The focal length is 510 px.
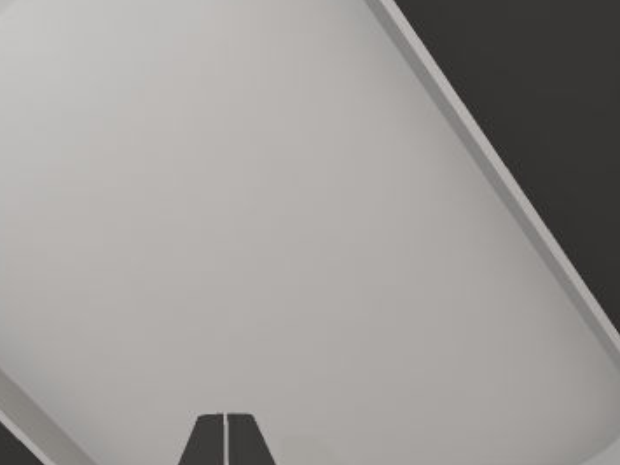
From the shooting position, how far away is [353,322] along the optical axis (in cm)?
19.6

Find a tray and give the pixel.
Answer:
(217, 210)

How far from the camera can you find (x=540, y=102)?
182mm

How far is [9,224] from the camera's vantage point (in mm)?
163

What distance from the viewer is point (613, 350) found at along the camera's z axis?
0.667 feet

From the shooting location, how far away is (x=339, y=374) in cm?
20.2

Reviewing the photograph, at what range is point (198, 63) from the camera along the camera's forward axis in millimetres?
156

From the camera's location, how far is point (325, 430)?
210 millimetres
